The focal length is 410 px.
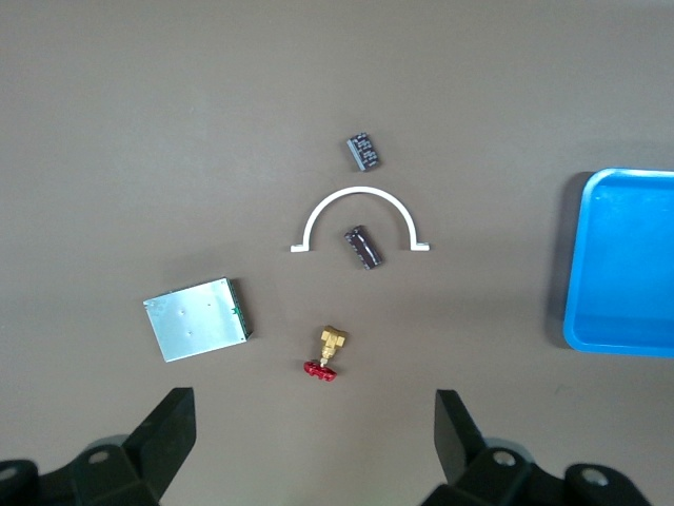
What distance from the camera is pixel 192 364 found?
0.647 m

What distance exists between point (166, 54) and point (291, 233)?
12.16 inches

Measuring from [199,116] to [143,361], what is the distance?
390 mm

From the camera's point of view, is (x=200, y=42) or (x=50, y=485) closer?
(x=50, y=485)

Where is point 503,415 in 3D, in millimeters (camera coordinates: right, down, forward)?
(259, 251, 643)

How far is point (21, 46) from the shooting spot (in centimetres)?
58.1

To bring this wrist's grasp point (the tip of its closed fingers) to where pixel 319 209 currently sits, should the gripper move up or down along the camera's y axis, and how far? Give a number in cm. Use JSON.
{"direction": "up", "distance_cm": 13.1}

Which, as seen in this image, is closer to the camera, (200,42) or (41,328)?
(200,42)

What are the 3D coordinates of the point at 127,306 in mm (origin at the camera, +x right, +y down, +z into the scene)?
(-333, 76, 636)

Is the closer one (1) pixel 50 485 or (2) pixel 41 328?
(1) pixel 50 485

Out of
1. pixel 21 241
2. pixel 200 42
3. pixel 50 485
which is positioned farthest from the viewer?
pixel 21 241

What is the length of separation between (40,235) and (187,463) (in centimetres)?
43.2

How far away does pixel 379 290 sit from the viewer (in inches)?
24.37

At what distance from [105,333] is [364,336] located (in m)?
0.410

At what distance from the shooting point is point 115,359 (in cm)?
65.0

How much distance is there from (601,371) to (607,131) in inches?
14.20

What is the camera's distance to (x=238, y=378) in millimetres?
648

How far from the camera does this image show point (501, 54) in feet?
1.845

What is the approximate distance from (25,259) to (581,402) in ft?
2.941

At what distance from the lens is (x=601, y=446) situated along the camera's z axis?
2.118 feet

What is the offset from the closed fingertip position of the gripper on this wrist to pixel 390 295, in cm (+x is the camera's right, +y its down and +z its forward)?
(8.6, -0.4, 45.6)

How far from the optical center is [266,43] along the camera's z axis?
570 millimetres

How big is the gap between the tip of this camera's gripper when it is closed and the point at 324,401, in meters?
0.513

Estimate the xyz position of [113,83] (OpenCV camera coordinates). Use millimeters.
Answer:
(-328, -251, 584)

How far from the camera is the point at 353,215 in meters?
0.603

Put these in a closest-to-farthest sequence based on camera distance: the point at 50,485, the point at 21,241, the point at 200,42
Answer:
the point at 50,485 → the point at 200,42 → the point at 21,241

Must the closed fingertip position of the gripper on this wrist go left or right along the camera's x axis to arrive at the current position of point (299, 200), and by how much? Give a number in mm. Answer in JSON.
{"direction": "left", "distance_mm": 50}
